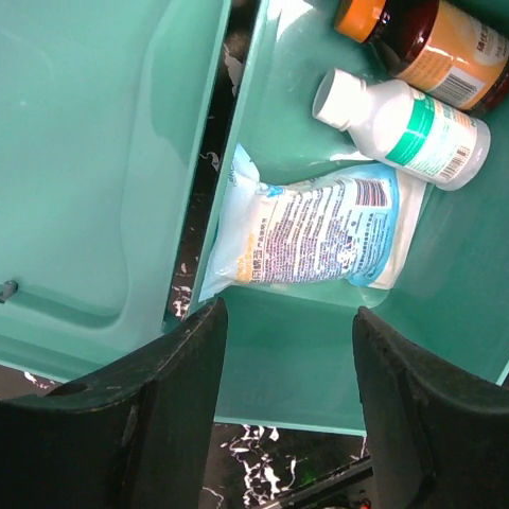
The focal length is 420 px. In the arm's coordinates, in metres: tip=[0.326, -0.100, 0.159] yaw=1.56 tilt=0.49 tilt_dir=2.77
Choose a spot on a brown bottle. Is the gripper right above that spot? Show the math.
Brown bottle: at (433, 47)
Spot straight below the gripper: (260, 226)
Gap right in the picture ~ 0.090 m
Gap up in the picture ~ 0.091 m
Picture right, in the arm's axes = (cos(yaw), sin(yaw)) = (cos(1.56), sin(1.56)) = (0.011, 1.000)
Picture up, in the arm's axes = (-sin(yaw), cos(yaw)) = (-1.000, 0.011)
Move = gap right * picture right + gap up * picture up = 0.090 * (0.011, 1.000) + 0.091 * (-1.000, 0.011) = (-0.090, 0.091) m
New position = tip + move = (0.326, -0.100) + (-0.090, 0.091) = (0.236, -0.009) m
Length of the move = sqrt((-0.090)**2 + 0.091**2) = 0.128 m
Lined up (within 0.02 m)? 0.128 >= 0.02, so no
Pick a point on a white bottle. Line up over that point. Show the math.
White bottle: at (400, 127)
Spot straight below the gripper: (260, 226)
Gap right in the picture ~ 0.076 m
Gap up in the picture ~ 0.051 m
Picture right, in the arm's axes = (cos(yaw), sin(yaw)) = (cos(1.56), sin(1.56)) = (0.011, 1.000)
Picture up, in the arm's axes = (-sin(yaw), cos(yaw)) = (-1.000, 0.011)
Move = gap right * picture right + gap up * picture up = 0.076 * (0.011, 1.000) + 0.051 * (-1.000, 0.011) = (-0.050, 0.077) m
New position = tip + move = (0.326, -0.100) + (-0.050, 0.077) = (0.276, -0.023) m
Length of the move = sqrt((-0.050)**2 + 0.077**2) = 0.092 m
Lined up before the move (within 0.02 m)? 0.092 >= 0.02, so no
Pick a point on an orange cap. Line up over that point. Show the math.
Orange cap: at (357, 16)
Spot straight below the gripper: (260, 226)
Gap right in the picture ~ 0.053 m
Gap up in the picture ~ 0.105 m
Picture right, in the arm's axes = (cos(yaw), sin(yaw)) = (cos(1.56), sin(1.56)) = (0.011, 1.000)
Picture up, in the arm's axes = (-sin(yaw), cos(yaw)) = (-1.000, 0.011)
Move = gap right * picture right + gap up * picture up = 0.053 * (0.011, 1.000) + 0.105 * (-1.000, 0.011) = (-0.104, 0.054) m
New position = tip + move = (0.326, -0.100) + (-0.104, 0.054) = (0.222, -0.046) m
Length of the move = sqrt((-0.104)**2 + 0.054**2) = 0.117 m
Lined up before the move (within 0.02 m)? 0.117 >= 0.02, so no
